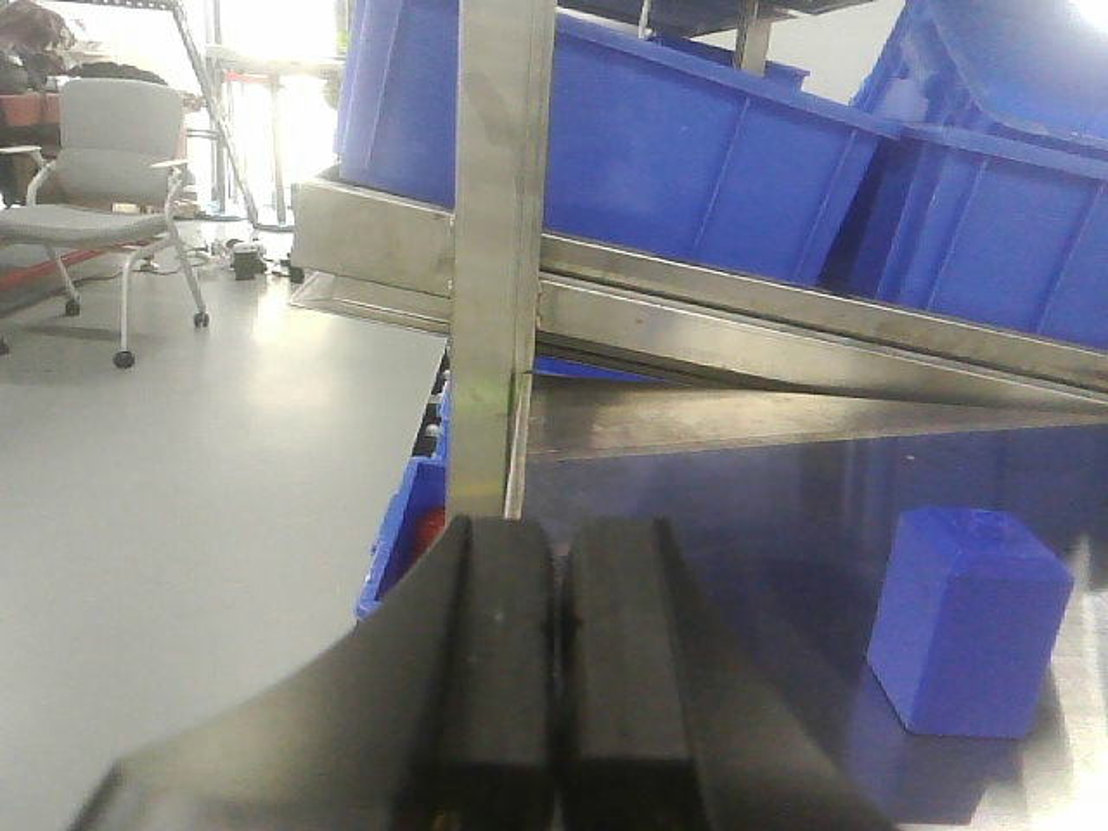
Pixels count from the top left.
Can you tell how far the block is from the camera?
0.304 meters
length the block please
0.083 meters
